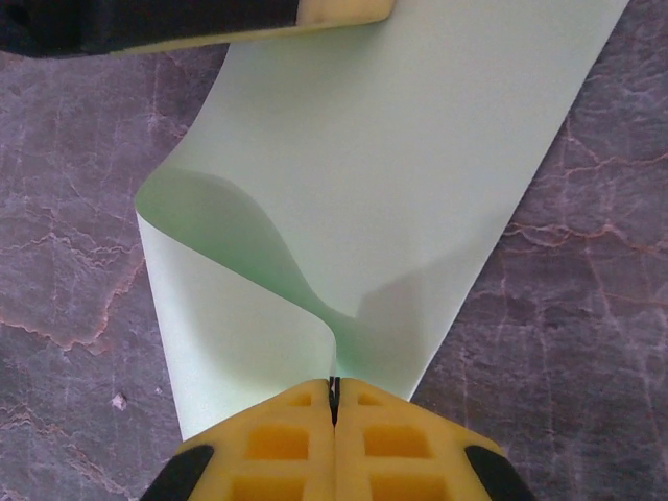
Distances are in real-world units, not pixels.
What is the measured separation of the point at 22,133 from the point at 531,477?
21.0 cm

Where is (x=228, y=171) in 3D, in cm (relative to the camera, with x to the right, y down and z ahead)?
(-3.2, -2.2, 11.7)

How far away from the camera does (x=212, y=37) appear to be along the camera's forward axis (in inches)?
2.81

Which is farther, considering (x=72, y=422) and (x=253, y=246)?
(x=72, y=422)

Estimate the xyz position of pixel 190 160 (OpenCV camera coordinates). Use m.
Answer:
(-0.045, -0.026, 0.123)

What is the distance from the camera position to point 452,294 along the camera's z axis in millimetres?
93

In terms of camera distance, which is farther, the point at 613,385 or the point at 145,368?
the point at 145,368

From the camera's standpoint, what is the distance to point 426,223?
95 mm

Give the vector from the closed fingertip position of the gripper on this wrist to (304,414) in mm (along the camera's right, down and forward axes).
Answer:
(-7, -5, -20)

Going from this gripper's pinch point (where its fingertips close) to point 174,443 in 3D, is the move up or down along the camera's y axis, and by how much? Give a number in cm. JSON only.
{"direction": "down", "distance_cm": 2.4}

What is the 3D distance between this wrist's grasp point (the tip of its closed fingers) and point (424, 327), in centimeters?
2.6

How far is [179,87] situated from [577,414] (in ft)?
0.462

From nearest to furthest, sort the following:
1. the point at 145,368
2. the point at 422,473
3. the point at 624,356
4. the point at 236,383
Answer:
the point at 422,473, the point at 624,356, the point at 236,383, the point at 145,368

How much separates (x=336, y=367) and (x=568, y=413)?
0.166ft

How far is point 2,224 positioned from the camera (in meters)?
0.166

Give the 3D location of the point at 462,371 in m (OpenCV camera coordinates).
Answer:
(0.028, 0.028, 0.091)

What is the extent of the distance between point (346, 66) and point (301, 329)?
0.221 feet

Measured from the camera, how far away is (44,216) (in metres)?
0.155

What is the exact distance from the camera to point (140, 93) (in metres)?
0.138

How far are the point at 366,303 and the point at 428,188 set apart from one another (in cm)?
3.1

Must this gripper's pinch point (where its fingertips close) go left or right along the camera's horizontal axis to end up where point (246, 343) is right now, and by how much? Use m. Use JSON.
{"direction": "left", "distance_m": 0.024}

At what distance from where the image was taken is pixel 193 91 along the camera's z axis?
0.422 ft

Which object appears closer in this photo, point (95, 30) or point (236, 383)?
point (95, 30)

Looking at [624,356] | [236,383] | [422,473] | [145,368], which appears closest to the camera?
[422,473]

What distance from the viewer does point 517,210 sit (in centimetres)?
8.9

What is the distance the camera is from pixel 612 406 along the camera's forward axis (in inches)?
3.13

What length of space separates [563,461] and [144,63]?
165 millimetres
